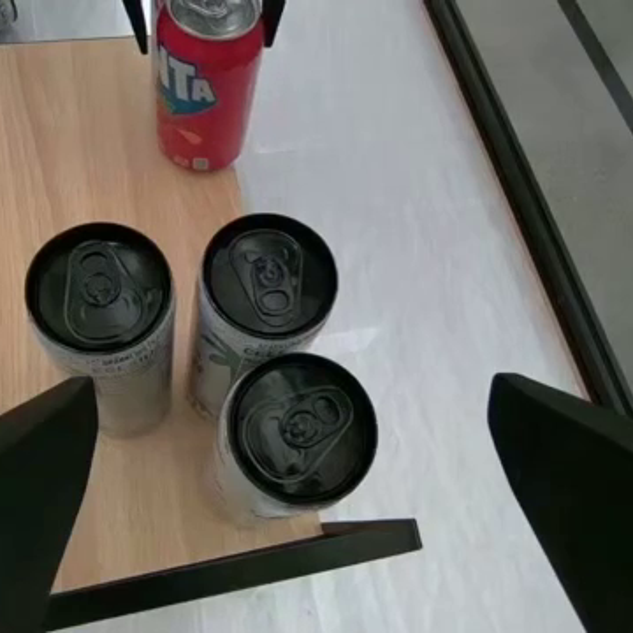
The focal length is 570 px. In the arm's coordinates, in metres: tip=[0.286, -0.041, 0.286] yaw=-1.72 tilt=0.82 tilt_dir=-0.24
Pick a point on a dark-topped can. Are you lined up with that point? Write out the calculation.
Dark-topped can: at (298, 424)
Where the gripper would land if it went straight down: (241, 496)
Offset right in the picture ≈ 0.019 m
Offset up in the picture ≈ 0.023 m
Picture right, in the arm's axes = (cos(yaw), sin(yaw)) = (cos(-1.72), sin(-1.72)) = (-0.149, -0.989)
Picture up, in the arm's axes = (-sin(yaw), cos(yaw)) = (0.989, -0.149)
Move = offset right · picture right + offset up · picture up = 0.019 · (-0.149, -0.989) + 0.023 · (0.989, -0.149) = (0.020, -0.022) m
New position = tip + move = (0.286, -0.041) + (0.020, -0.022) = (0.306, -0.063) m
Distance to move = √(0.020² + (-0.022)²) = 0.030 m
Lined up (within 0.02 m)? 0.030 ≥ 0.02, so no
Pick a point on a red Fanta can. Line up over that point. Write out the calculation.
Red Fanta can: at (208, 29)
Where the gripper would land if it went straight down: (241, 496)
Offset right in the picture ≈ -0.018 m
Offset up in the picture ≈ 0.250 m
Picture right, in the arm's axes = (cos(yaw), sin(yaw)) = (cos(-1.72), sin(-1.72)) = (-0.149, -0.989)
Picture up, in the arm's axes = (-sin(yaw), cos(yaw)) = (0.989, -0.149)
Move = offset right · picture right + offset up · picture up = -0.018 · (-0.149, -0.989) + 0.250 · (0.989, -0.149) = (0.250, -0.019) m
New position = tip + move = (0.286, -0.041) + (0.250, -0.019) = (0.536, -0.060) m
Distance to move = √(0.250² + (-0.019)²) = 0.251 m
Lined up to begin with (within 0.02 m)? 0.251 ≥ 0.02, so no
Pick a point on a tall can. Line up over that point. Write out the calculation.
Tall can: at (269, 273)
Where the gripper would land if it went straight down: (241, 496)
Offset right in the picture ≈ 0.010 m
Offset up in the picture ≈ 0.082 m
Picture right, in the arm's axes = (cos(yaw), sin(yaw)) = (cos(-1.72), sin(-1.72)) = (-0.149, -0.989)
Picture up, in the arm's axes = (-sin(yaw), cos(yaw)) = (0.989, -0.149)
Move = offset right · picture right + offset up · picture up = 0.010 · (-0.149, -0.989) + 0.082 · (0.989, -0.149) = (0.080, -0.022) m
New position = tip + move = (0.286, -0.041) + (0.080, -0.022) = (0.366, -0.063) m
Distance to move = √(0.080² + (-0.022)²) = 0.083 m
Lined up to begin with (within 0.02 m)? 0.083 ≥ 0.02, so no
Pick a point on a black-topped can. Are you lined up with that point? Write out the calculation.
Black-topped can: at (97, 278)
Where the gripper would land if it went straight down: (241, 496)
Offset right in the picture ≈ -0.056 m
Offset up in the picture ≈ 0.076 m
Picture right, in the arm's axes = (cos(yaw), sin(yaw)) = (cos(-1.72), sin(-1.72)) = (-0.149, -0.989)
Picture up, in the arm's axes = (-sin(yaw), cos(yaw)) = (0.989, -0.149)
Move = offset right · picture right + offset up · picture up = -0.056 · (-0.149, -0.989) + 0.076 · (0.989, -0.149) = (0.084, 0.044) m
New position = tip + move = (0.286, -0.041) + (0.084, 0.044) = (0.370, 0.003) m
Distance to move = √(0.084² + 0.044²) = 0.095 m
Lined up (within 0.02 m)? 0.095 ≥ 0.02, so no
